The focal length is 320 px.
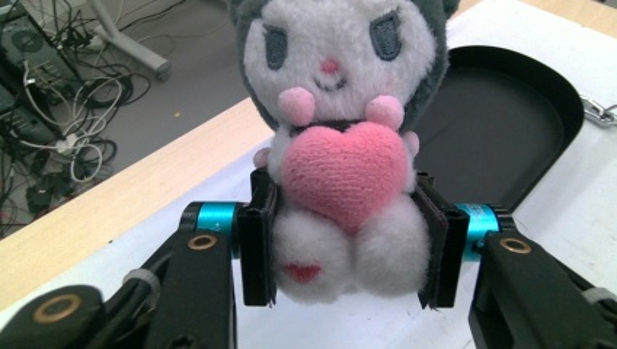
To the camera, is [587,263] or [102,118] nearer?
[587,263]

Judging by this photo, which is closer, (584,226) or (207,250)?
(207,250)

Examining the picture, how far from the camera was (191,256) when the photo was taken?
0.067 metres

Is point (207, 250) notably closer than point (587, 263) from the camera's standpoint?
Yes

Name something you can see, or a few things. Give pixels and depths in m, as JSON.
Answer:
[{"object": "plush toy", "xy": [342, 146], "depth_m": 0.065}]

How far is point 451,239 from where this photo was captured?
0.231 feet

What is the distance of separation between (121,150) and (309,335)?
1.187m

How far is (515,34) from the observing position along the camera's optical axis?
1.360ft

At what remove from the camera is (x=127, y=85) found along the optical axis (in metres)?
1.359

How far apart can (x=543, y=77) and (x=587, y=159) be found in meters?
0.096

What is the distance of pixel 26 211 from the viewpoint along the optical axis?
1.030 meters

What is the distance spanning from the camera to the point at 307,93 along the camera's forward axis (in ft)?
0.235

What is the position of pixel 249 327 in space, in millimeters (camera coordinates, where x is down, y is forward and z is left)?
(111, 228, 43)

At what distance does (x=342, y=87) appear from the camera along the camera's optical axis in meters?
0.070

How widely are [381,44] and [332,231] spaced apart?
4.2 cm

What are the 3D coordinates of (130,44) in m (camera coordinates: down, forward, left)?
(-0.585, 1.406, 0.801)

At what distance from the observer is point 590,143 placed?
1.017 feet

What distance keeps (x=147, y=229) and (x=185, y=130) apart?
3.340ft
